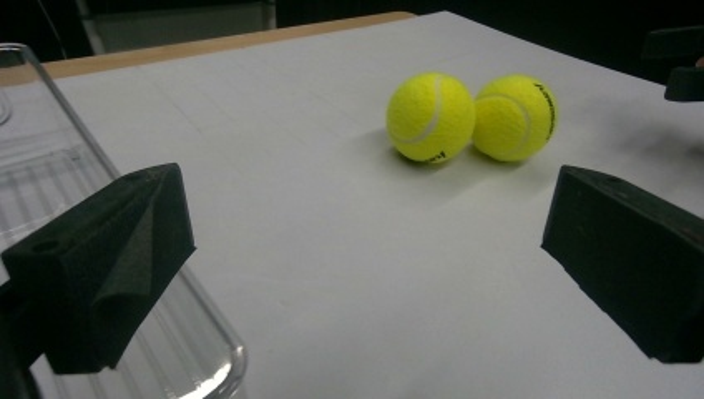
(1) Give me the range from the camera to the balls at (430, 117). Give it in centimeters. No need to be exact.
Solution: Approximately 25 cm.
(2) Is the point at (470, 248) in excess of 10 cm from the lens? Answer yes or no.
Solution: yes
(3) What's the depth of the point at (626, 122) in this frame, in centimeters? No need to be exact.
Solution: The point at (626, 122) sits about 38 cm away.
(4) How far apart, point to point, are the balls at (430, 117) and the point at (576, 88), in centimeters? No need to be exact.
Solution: It comes to 31 cm.
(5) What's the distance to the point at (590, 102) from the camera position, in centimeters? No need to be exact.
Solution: It's roughly 42 cm from the lens.
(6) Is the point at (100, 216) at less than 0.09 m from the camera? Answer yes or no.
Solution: yes
